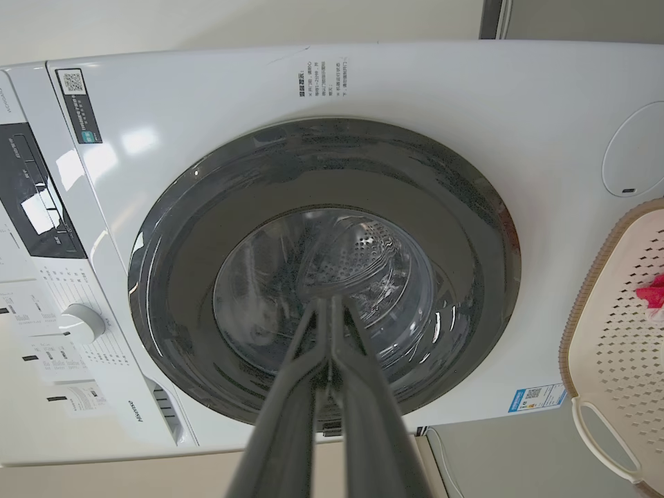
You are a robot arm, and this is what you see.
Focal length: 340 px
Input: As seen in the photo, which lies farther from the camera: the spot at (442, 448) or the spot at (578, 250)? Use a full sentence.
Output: Ranking the spot at (442, 448) and the spot at (578, 250) by depth, the farther comes out as the spot at (442, 448).
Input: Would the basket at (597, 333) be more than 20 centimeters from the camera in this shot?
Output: yes
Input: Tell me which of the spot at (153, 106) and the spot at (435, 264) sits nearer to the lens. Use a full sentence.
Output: Between the spot at (435, 264) and the spot at (153, 106), the nearer to the camera turns out to be the spot at (153, 106).
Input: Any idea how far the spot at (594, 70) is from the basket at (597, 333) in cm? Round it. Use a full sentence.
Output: The distance from the spot at (594, 70) to the basket at (597, 333) is 34 centimeters.
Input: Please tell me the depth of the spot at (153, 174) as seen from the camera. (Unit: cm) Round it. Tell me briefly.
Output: The depth of the spot at (153, 174) is 39 centimeters.
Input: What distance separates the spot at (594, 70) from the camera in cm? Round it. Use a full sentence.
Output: In this image, the depth of the spot at (594, 70) is roughly 38 centimeters.
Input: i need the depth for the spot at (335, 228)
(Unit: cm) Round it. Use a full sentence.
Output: The spot at (335, 228) has a depth from the camera of 47 centimeters.
